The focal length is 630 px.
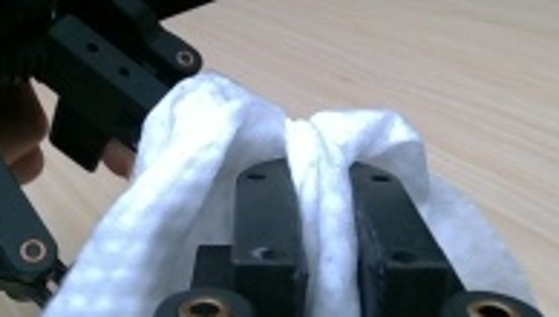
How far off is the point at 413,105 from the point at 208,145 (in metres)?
0.33

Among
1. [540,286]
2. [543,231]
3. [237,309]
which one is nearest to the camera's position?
[237,309]

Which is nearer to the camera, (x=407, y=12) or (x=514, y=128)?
(x=514, y=128)

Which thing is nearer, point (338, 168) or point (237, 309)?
point (237, 309)

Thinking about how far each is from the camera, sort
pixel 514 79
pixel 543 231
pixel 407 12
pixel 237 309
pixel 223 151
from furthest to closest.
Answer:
pixel 407 12
pixel 514 79
pixel 543 231
pixel 223 151
pixel 237 309

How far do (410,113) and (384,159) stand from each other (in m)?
0.29

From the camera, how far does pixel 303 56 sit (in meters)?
0.49

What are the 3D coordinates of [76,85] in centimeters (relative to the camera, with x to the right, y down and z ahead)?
(-5.3, -1.9, 16.3)

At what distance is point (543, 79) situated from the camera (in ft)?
1.37

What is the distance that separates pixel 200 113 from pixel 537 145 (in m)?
0.30

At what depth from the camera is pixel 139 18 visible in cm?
16.6

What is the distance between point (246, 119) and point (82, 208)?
273mm

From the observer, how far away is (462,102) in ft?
1.33

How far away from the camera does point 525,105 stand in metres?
0.39

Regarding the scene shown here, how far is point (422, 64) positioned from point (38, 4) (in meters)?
0.34

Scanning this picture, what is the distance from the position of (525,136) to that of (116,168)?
10.36 inches

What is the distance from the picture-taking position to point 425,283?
2.94 inches

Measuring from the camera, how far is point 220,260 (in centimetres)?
8.5

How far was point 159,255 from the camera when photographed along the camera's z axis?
8.5cm

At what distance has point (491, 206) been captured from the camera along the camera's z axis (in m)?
0.32

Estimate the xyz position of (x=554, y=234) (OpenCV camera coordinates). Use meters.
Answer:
(0.127, 0.035, 0.294)

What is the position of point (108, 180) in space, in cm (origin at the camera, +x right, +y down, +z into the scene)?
(-10.3, 1.3, 37.2)

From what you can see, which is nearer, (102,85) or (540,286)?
(102,85)
